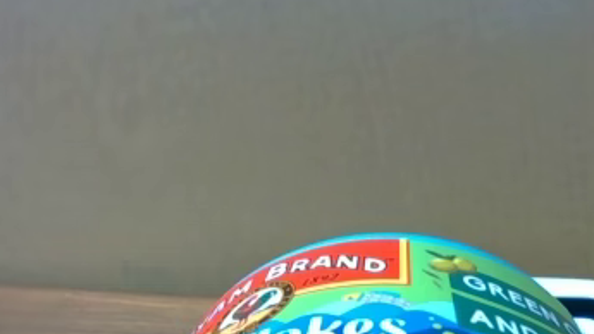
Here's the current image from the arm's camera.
From where this photo was taken, how far away is the spot at 236,73 (meters)? Just the number. -> 0.275
depth check: the spot at 42,245 vs the spot at 321,52, which is farther -> spot at 42,245
the camera and the spot at 264,240 less than 0.6 m apart? Write 1 for yes and 0 for no. -> 1
Estimate depth: the spot at 176,228. Measure in meters. Just the number. -> 0.366
Say which is more distant from the camera: the spot at 255,229 or the spot at 2,131. -> spot at 2,131
